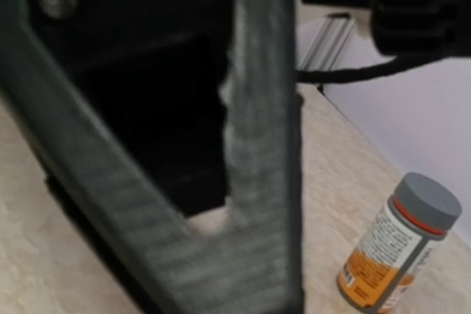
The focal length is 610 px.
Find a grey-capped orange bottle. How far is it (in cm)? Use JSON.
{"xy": [422, 211], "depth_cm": 43.0}
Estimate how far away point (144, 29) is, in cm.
10.9
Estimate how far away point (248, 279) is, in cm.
8.2
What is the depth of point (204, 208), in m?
0.156
